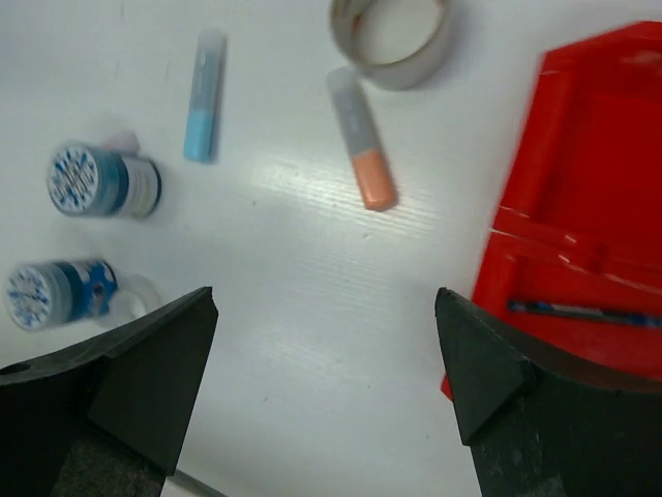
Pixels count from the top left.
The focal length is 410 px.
distance from fingertips to the grey tape roll ... 209 mm.
the blue pen at (x=210, y=56) offset from gripper (L/R) ... Left by 114 mm.
the marker at (x=370, y=171) offset from the gripper tips along pointing direction ... 166 mm.
the blue pen at (x=210, y=56) depth from viewpoint ... 367 mm.
